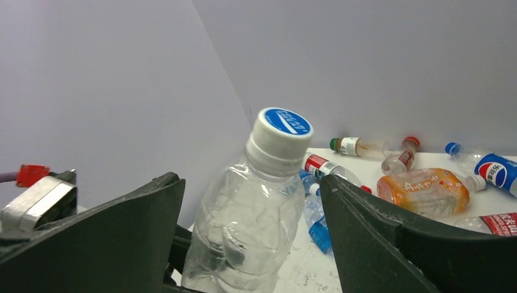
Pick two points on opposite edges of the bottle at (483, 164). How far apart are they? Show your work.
True size ~ 5.0 cm
Edge pixels: (479, 174), (490, 152)
Size in the image = sqrt((490 - 479)**2 + (174 - 152)**2) = 25 px
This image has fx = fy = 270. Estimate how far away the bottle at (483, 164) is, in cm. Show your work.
Distance from the camera = focal length * true size / size in the image = 270 * 5.0 / 25 = 54.0 cm
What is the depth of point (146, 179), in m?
0.751
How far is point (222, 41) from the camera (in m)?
0.893
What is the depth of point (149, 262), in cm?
10.4
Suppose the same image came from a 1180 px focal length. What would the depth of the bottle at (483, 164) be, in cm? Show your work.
Distance from the camera = focal length * true size / size in the image = 1180 * 5.0 / 25 = 236.0 cm
